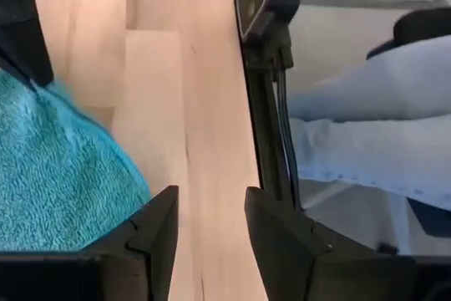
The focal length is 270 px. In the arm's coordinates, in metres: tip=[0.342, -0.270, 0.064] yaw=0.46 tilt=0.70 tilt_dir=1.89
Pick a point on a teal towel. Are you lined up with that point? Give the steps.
Teal towel: at (35, 183)
Where the gripper would land if lowered straight down: (196, 218)
Gap right in the image ~ -0.102 m
Gap up in the image ~ 0.019 m
Image right, in the arm's axes = (cos(yaw), sin(yaw)) = (cos(0.46), sin(0.46)) = (0.896, 0.444)
Image up, in the arm's axes = (-sin(yaw), cos(yaw)) = (-0.444, 0.896)
Move = gap right * image right + gap up * image up = -0.102 * (0.896, 0.444) + 0.019 * (-0.444, 0.896) = (-0.100, -0.028) m
Target = tip + move = (0.342, -0.270) + (-0.100, -0.028) = (0.242, -0.298) m
Distance to move = sqrt((-0.100)**2 + (-0.028)**2) = 0.104 m
Lined up (within 0.02 m)? 0.104 >= 0.02, so no
